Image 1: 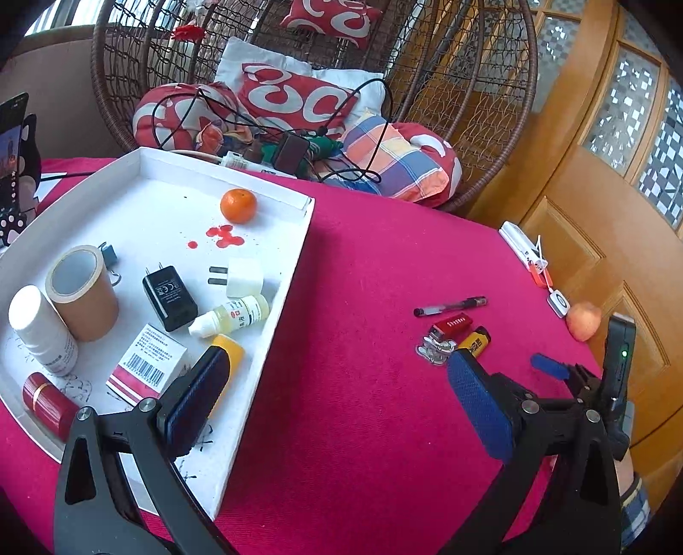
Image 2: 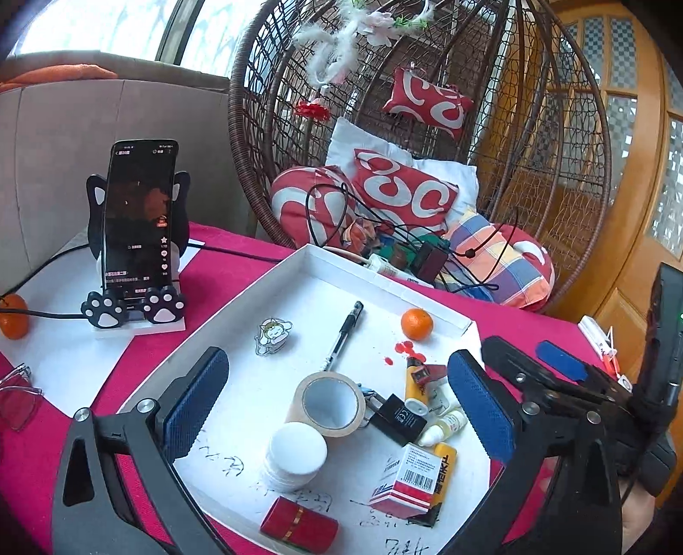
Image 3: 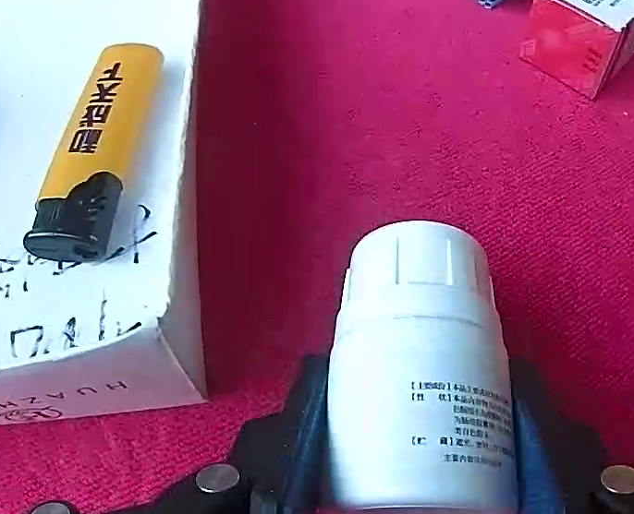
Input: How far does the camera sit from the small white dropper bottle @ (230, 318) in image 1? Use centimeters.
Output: About 17.0 cm.
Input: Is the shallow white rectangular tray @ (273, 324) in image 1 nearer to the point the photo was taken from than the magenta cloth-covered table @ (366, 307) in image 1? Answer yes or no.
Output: Yes.
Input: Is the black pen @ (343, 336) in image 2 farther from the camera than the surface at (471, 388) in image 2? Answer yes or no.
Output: Yes.
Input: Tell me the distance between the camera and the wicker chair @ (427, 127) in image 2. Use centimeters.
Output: About 88.5 cm.
